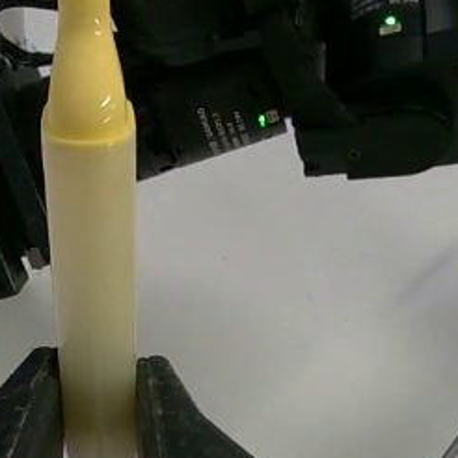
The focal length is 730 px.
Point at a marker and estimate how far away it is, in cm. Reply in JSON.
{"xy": [90, 129], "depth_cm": 10.7}
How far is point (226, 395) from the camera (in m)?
0.437
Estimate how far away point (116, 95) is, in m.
0.107
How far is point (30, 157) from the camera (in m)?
0.300
